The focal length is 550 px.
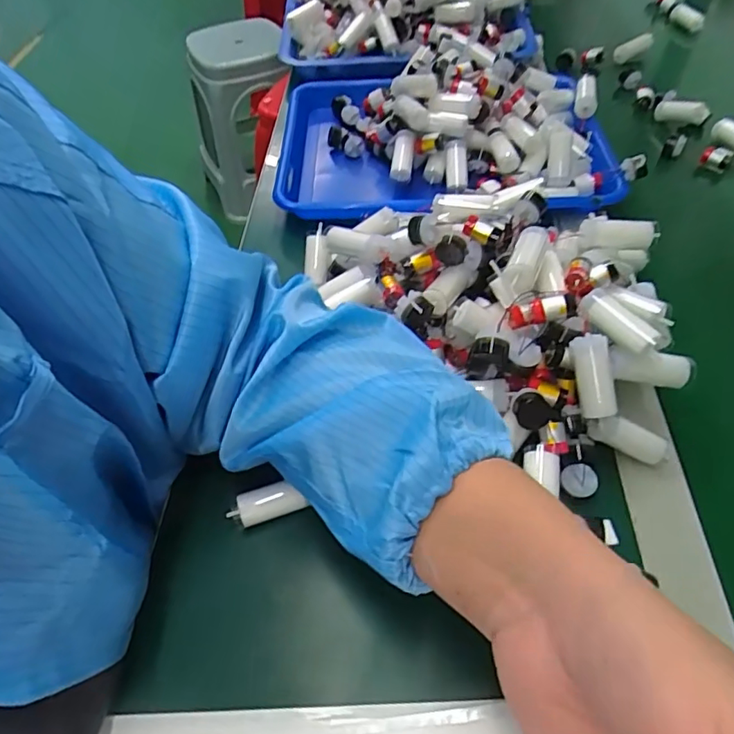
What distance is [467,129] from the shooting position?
538 millimetres

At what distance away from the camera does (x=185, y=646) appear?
295mm

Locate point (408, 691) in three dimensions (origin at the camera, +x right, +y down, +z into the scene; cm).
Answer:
(2.1, 16.7, 28.1)

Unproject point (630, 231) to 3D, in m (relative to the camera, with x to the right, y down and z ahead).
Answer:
(0.195, -0.100, 0.403)

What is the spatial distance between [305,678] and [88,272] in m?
0.227

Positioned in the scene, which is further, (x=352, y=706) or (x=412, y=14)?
(x=412, y=14)

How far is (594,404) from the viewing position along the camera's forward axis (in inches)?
13.48

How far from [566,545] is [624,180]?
44.1 centimetres

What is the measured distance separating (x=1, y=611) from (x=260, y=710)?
14.1cm

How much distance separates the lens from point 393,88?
56.3 cm

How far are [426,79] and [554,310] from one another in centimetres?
33.5

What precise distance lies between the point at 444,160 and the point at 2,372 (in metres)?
0.459

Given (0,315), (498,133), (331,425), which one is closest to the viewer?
(0,315)

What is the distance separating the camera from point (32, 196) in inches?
7.51

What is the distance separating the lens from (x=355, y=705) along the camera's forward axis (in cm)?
27.8

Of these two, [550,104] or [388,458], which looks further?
[550,104]

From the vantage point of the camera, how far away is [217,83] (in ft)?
5.166

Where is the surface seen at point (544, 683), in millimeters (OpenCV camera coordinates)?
(62, 110, 190)

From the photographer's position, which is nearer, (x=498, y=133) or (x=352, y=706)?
(x=352, y=706)

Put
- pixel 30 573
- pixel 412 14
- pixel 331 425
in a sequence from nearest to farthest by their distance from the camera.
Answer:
pixel 30 573
pixel 331 425
pixel 412 14

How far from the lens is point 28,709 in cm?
20.5

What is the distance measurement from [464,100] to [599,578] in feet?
1.625

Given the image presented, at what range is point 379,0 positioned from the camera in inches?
27.80
